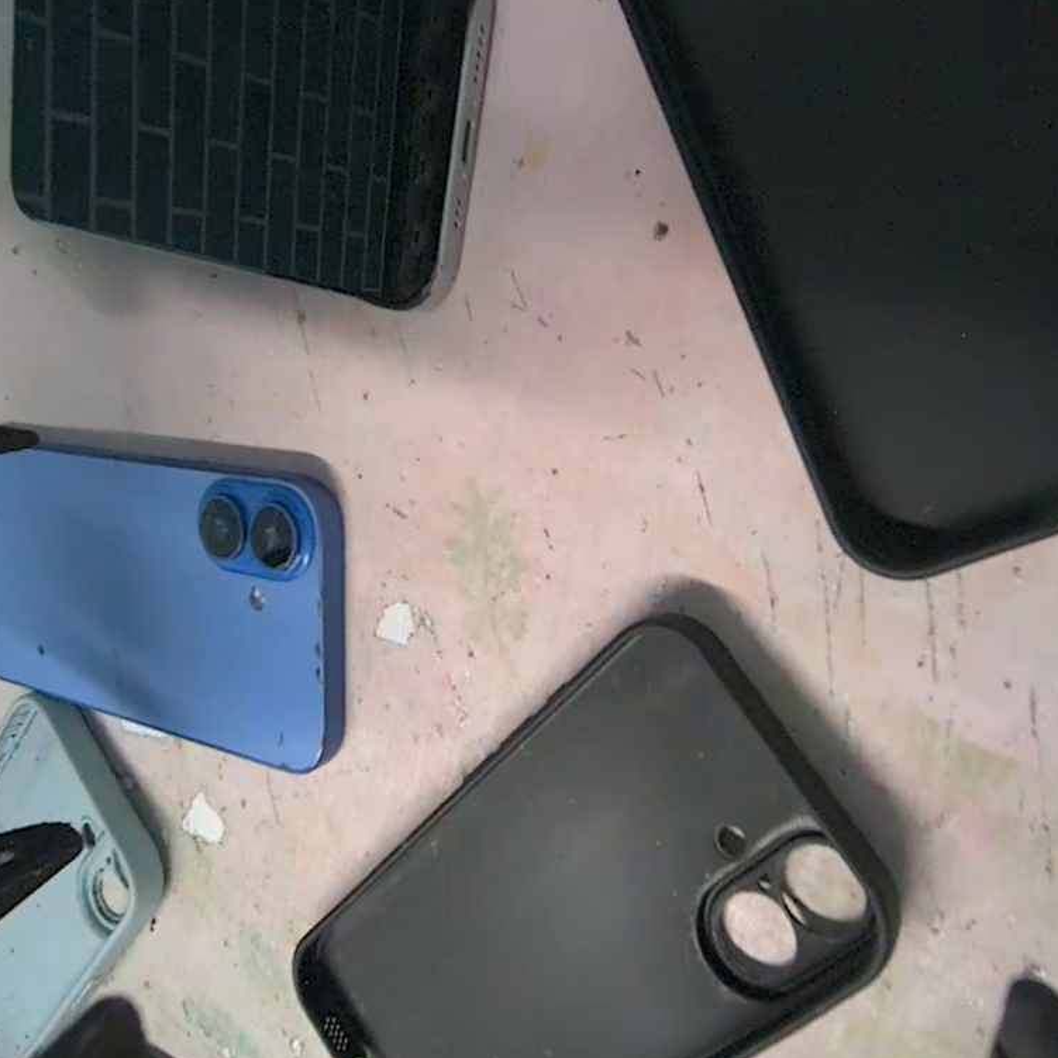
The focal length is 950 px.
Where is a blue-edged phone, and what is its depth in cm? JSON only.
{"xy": [152, 576], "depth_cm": 26.2}
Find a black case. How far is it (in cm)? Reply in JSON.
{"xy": [1006, 259], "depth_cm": 15.4}
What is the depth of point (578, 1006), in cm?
21.6
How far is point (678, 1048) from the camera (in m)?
0.20
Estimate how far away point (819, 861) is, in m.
0.19
